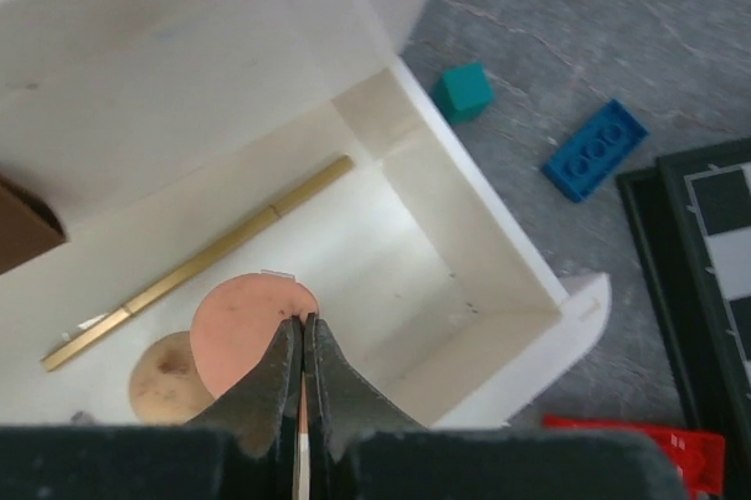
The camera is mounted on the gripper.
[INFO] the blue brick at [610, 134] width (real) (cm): 3
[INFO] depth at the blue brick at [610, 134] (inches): 13
